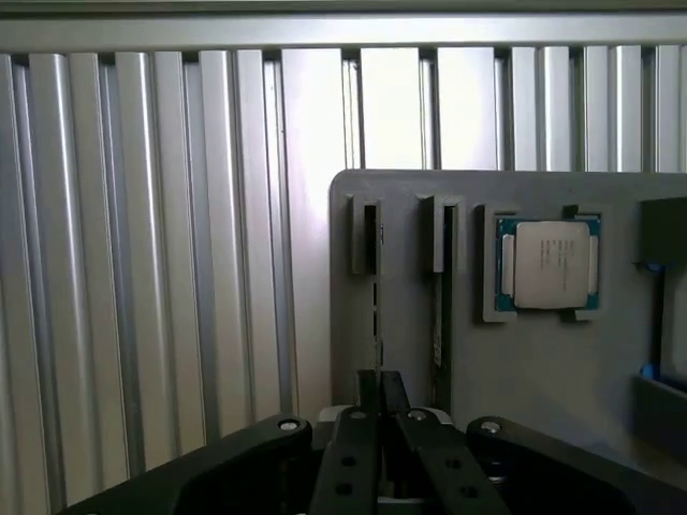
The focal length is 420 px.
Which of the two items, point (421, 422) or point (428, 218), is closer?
point (421, 422)

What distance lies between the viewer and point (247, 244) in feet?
0.705

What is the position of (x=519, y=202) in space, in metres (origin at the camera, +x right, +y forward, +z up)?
(0.089, 0.212, 0.030)

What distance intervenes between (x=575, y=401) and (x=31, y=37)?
33.2 cm

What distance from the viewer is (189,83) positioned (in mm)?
212

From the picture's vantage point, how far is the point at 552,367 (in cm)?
21.8

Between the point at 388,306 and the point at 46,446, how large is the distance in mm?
187

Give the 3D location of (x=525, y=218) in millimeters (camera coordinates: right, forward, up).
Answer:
(88, 203, 21)

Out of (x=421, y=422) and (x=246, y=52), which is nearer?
(x=421, y=422)

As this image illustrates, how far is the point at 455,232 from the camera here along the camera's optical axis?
187mm

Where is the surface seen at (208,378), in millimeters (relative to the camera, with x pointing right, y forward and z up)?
(-69, 216, -59)

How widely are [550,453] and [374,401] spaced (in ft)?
0.154

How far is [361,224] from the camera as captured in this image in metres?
0.193

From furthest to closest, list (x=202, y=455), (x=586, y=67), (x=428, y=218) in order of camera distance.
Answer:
(x=586, y=67) → (x=428, y=218) → (x=202, y=455)

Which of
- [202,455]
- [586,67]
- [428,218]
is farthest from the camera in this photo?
[586,67]

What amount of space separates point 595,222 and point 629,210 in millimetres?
30

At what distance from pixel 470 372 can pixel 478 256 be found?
0.194 ft

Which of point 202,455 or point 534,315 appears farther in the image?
point 534,315

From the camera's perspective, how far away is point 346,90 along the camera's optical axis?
8.50 inches

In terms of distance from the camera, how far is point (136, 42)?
8.22 inches

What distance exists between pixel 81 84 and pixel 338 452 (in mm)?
218

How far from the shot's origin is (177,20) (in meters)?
0.210

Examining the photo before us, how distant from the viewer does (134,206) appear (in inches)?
8.32
